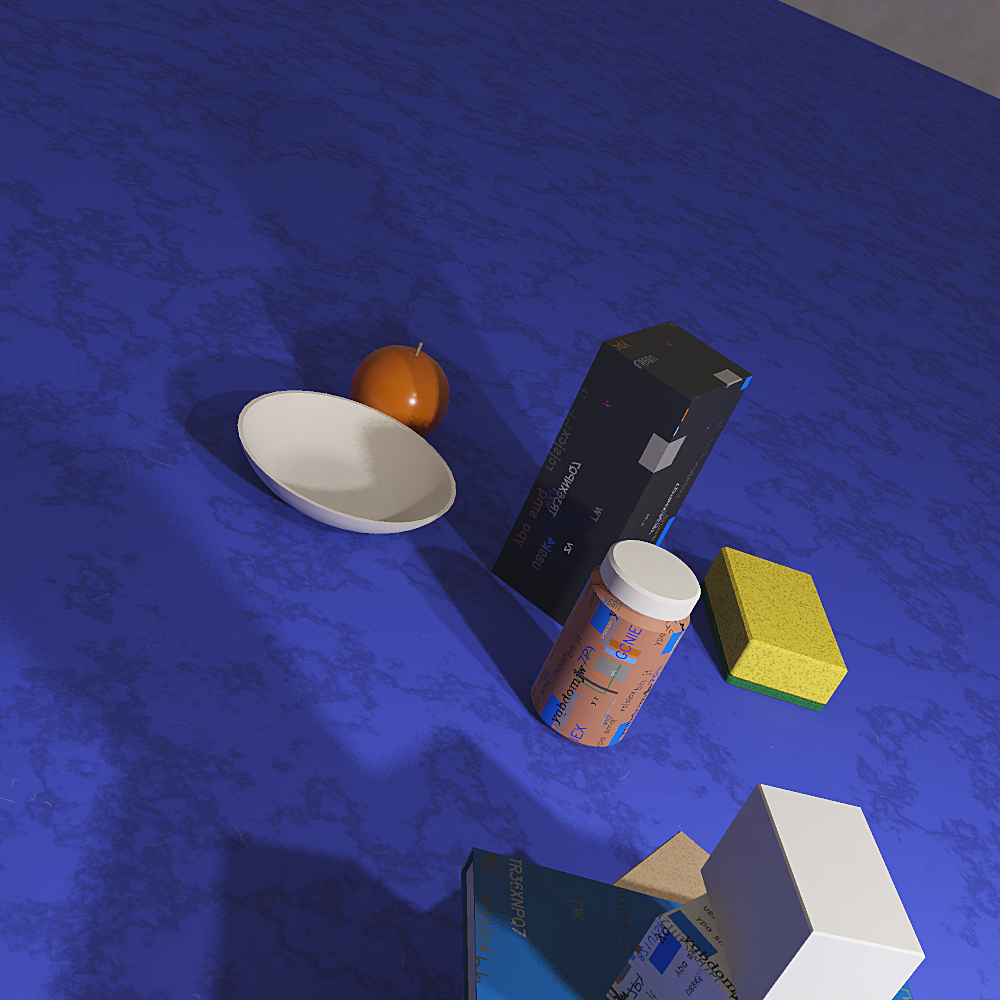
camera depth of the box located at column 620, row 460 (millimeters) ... 878
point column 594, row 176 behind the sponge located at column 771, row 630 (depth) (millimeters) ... 834
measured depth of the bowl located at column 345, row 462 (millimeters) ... 984
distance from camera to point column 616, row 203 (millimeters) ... 1730
